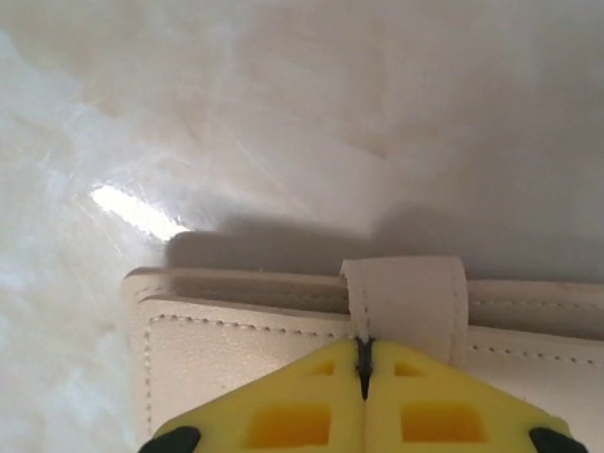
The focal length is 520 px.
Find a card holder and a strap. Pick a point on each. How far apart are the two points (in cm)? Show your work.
Card holder: pixel (244, 347), depth ≈ 9.8 cm
Strap: pixel (404, 303), depth ≈ 9.1 cm
Offset across the image ≈ 3.1 cm
Depth offset = 9.8 - 9.1 = 0.7 cm
Straight-line distance = √(offset across the image² + depth offset²) = √(3.1² + 0.7²) = 3.2 cm
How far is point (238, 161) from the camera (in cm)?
10.8
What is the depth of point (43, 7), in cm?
10.4
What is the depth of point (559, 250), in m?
0.104
